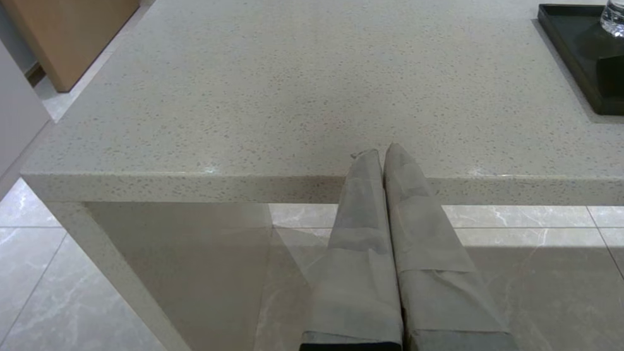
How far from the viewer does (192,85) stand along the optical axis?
0.486 m

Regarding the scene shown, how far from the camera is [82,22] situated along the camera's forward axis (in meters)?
2.233

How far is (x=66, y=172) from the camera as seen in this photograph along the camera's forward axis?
40.0cm

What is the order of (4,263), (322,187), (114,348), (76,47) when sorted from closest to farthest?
(322,187)
(114,348)
(4,263)
(76,47)

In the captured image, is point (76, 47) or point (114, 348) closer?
point (114, 348)

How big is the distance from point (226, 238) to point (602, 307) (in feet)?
3.562

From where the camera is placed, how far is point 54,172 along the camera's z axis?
402 mm

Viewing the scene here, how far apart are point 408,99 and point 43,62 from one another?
2.107m

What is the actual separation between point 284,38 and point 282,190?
0.868 feet

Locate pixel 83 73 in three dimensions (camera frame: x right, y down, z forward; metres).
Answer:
(-1.181, -0.529, 2.233)

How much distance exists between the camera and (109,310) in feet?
4.200

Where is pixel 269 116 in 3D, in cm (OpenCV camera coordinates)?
(-4.4, -6.2, 44.0)

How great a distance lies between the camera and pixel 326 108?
44.6 centimetres

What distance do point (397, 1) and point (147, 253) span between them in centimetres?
51.8

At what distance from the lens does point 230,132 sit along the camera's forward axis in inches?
16.69

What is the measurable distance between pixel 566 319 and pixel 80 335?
1417mm

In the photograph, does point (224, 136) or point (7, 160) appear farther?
point (7, 160)

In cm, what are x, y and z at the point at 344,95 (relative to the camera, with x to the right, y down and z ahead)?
(3.7, -9.0, 46.2)

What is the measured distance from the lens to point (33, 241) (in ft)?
4.834

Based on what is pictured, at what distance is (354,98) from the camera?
0.458 metres

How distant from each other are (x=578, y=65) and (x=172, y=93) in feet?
1.538

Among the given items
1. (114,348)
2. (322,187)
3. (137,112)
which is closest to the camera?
(322,187)

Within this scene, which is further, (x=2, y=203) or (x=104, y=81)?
(x=2, y=203)
